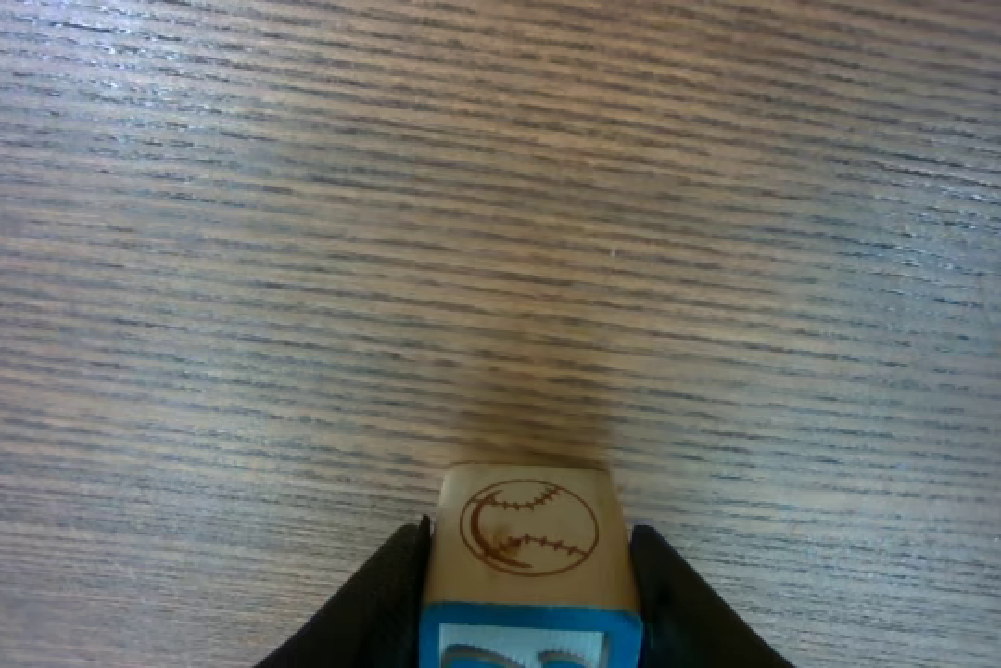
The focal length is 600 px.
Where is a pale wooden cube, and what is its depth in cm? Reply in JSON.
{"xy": [531, 590], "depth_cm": 7.7}
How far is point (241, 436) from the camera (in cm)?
10.2
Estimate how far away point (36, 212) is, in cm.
8.7
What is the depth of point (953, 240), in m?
0.09
